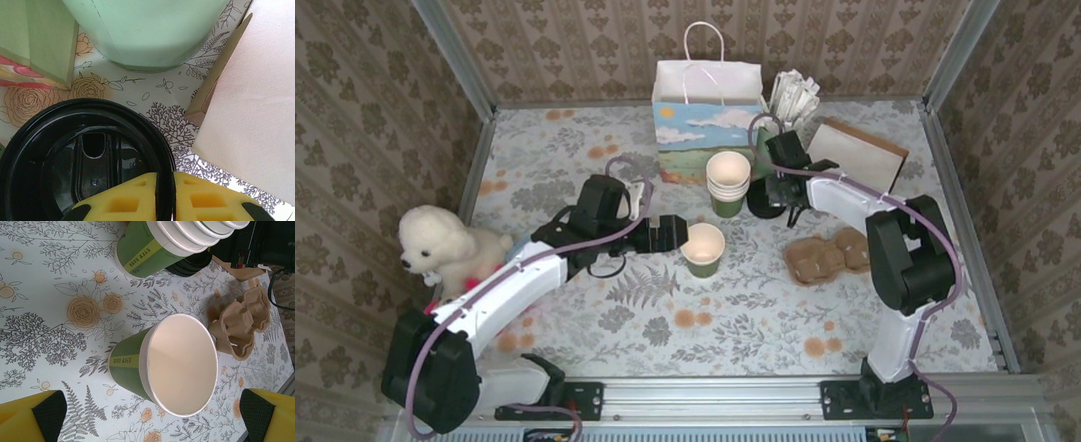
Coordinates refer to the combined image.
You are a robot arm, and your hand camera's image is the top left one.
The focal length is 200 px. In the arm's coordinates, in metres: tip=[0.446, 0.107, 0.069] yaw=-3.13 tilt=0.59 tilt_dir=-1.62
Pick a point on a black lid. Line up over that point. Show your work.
Black lid: pixel (55, 137)
Going straight down, the gripper lands at: (164, 177)
Error right in the image ≈ -0.063 m
Error up in the image ≈ 0.022 m
Image right, in the arm's axes = (cos(yaw), sin(yaw)) = (cos(-3.13), sin(-3.13)) = (-1.000, -0.012)
Image up, in the arm's axes = (-sin(yaw), cos(yaw)) = (0.012, -1.000)
Move = error right * image right + error up * image up = -0.063 * (-1.000, -0.012) + 0.022 * (0.012, -1.000) = (0.063, -0.021) m
New position = tip + move = (0.446, 0.107) + (0.063, -0.021) = (0.509, 0.086) m
Distance to move = sqrt(0.063^2 + (-0.021)^2) = 0.066 m
Lined up to begin with (within 0.02 m)? 0.066 >= 0.02, so no
